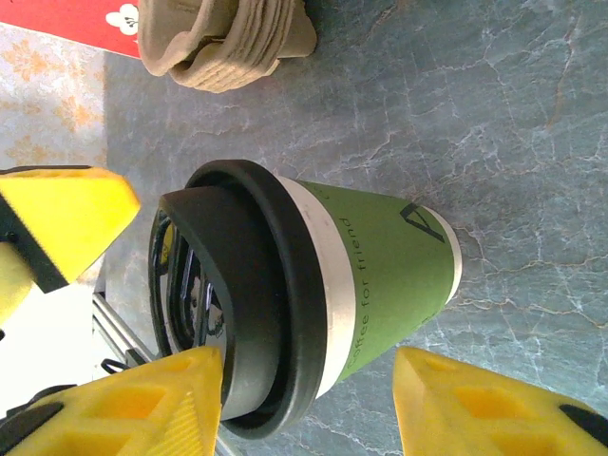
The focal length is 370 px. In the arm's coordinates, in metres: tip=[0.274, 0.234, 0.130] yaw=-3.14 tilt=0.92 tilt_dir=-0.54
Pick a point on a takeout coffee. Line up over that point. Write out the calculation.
Takeout coffee: pixel (381, 266)
Spot straight below the gripper: (311, 363)
Gap right in the picture ≈ -0.003 m
Gap up in the picture ≈ 0.022 m
Picture right, in the arm's axes = (cos(yaw), sin(yaw)) = (cos(-3.14), sin(-3.14)) = (-1.000, -0.002)
Picture up, in the arm's axes = (-sin(yaw), cos(yaw)) = (0.002, -1.000)
Move = gap right · picture right + gap up · picture up = -0.003 · (-1.000, -0.002) + 0.022 · (0.002, -1.000) = (0.003, -0.022) m
Target = tip + move = (0.274, 0.234) + (0.003, -0.022) = (0.277, 0.212) m
Length of the move = √(0.003² + (-0.022)²) = 0.022 m
Lined up to begin with (within 0.02 m)? 0.022 ≥ 0.02, so no
